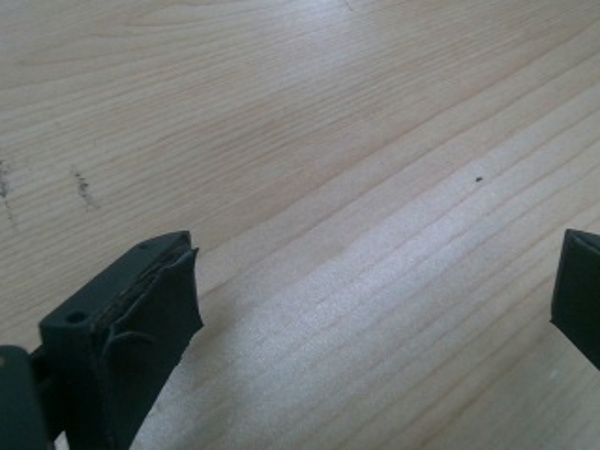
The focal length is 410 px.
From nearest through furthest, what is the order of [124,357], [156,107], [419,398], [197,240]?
1. [124,357]
2. [419,398]
3. [197,240]
4. [156,107]

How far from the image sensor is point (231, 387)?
0.102 m

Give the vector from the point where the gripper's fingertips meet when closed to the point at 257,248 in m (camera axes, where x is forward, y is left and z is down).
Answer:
(0.007, 0.031, 0.000)

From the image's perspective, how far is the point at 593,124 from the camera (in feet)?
0.448

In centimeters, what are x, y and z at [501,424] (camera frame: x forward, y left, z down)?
(9.6, -5.0, 4.9)

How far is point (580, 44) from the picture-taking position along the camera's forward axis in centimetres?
15.4

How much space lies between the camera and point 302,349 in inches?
4.16

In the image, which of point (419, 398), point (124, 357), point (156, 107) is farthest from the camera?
point (156, 107)

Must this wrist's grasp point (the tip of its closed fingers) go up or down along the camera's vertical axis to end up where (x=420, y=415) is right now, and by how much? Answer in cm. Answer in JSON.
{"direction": "down", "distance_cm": 4.0}

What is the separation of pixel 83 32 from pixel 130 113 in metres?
0.047

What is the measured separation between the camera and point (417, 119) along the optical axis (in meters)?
0.139

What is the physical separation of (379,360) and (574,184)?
87mm

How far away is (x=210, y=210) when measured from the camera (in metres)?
0.124

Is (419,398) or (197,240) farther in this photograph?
(197,240)

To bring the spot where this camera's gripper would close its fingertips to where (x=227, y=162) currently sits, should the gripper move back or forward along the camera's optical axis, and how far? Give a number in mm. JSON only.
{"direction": "forward", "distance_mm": 21}

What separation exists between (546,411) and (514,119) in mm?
95

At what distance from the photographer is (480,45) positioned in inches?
6.08

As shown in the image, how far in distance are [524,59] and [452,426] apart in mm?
136

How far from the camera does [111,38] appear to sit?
158mm

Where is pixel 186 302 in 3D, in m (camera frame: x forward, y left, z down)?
(0.086, 0.023, 0.016)

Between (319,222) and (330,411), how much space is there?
5.2 cm

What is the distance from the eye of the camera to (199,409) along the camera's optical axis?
10.0 cm

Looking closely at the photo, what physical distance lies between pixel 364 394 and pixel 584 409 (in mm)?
56

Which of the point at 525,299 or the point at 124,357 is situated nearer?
the point at 124,357

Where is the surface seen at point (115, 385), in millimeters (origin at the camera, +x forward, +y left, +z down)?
(63, 28, 24)

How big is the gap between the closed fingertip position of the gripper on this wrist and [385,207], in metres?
0.019
